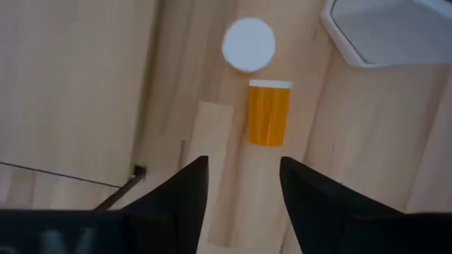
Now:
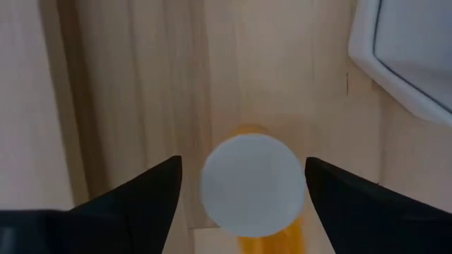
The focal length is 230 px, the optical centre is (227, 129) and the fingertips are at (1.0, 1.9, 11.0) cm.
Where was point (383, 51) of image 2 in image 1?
[335, 12]
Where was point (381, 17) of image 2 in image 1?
out of view
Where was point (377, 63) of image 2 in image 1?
[331, 20]
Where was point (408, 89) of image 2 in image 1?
[342, 38]
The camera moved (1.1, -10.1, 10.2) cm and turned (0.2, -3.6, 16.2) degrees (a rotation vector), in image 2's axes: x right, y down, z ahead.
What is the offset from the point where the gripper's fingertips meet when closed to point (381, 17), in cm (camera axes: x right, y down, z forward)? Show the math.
Same point in image 1: out of view, so can't triangulate
Estimated depth ≈ 11.0 cm
Right of the camera ≈ 7.5 cm
Down from the camera ≈ -5.5 cm
From the fingertips = (right, down, depth) − fingertips = (7.5, -5.5, 11.0) − (1.0, 1.9, 11.0) = (6.5, -7.4, 0.0) cm
If I closed now, would that point be between the fingertips? no
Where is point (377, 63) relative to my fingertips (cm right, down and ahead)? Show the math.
Same point in image 1: (331, 20)
Lens distortion: small
With the camera's turn undone = (331, 20) rotated by (-0.2, 3.6, -16.2) degrees = (313, -9)
Disparity in y = -9 − 63 = -72 px
Pixels from centre = -9 − 129 = -138 px
Depth = (focal length × move down − pixels from centre × move ahead) / disparity = (230 × (-10.1) − (-138) × 10.2) / (-72) = (-2323 − (-1407.6)) / (-72) = -915.4 / (-72) = 12.7 cm
Right of the camera = (x − centre x) × depth / focal length = (377 − 227) × 12.7 / 230 = 8.3 cm
Down from the camera = (y − centre y) × depth / focal length = (63 − 129) × 12.7 / 230 = -3.6 cm
From the fingertips = (right, down, depth) − fingertips = (8.3, -3.6, 12.7) − (1.0, 1.9, 11.0) = (7.3, -5.5, 1.7) cm
If I closed now, would that point be between the fingertips? no
